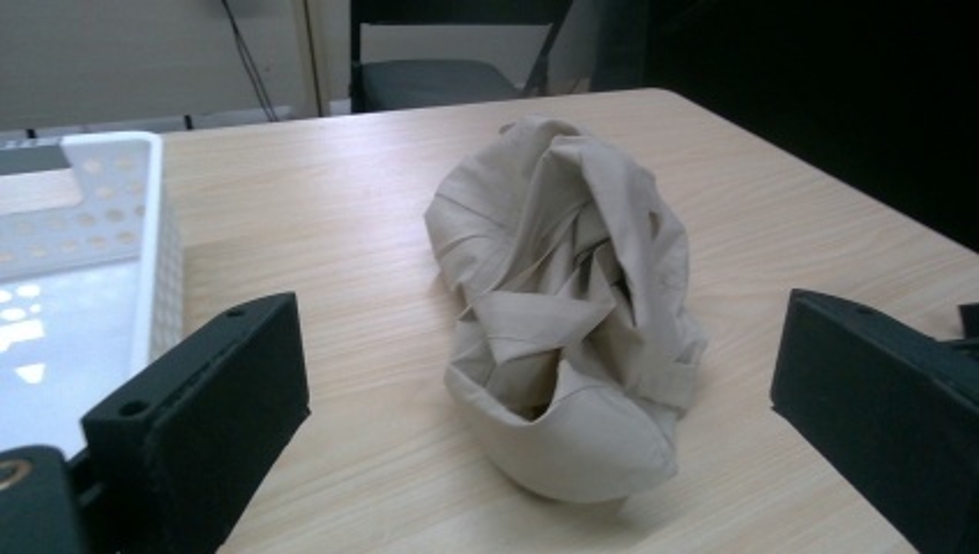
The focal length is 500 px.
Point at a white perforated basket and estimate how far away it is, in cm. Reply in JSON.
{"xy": [81, 248], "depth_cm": 28.9}
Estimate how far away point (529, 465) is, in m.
0.19
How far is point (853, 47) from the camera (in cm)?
95.0
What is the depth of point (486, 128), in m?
0.50
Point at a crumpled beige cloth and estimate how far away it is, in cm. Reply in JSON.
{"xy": [564, 333], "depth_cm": 18.7}
